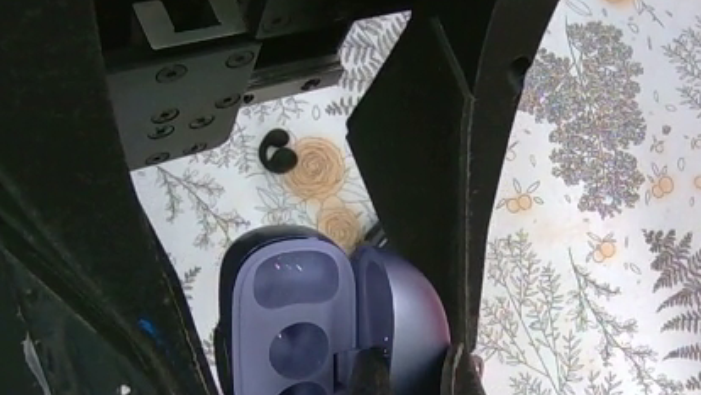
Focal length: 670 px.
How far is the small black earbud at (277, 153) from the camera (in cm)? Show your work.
Real span ≈ 2.5 cm
Edges: (269, 133), (284, 171)
Span in the image = √((284 - 269)² + (171 - 133)²) = 41 px
Depth = focal length × real span / span in the image = 670 × 2.5 / 41 = 40.9 cm
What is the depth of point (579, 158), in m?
0.43
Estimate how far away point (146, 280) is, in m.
0.12
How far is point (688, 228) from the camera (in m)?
0.43
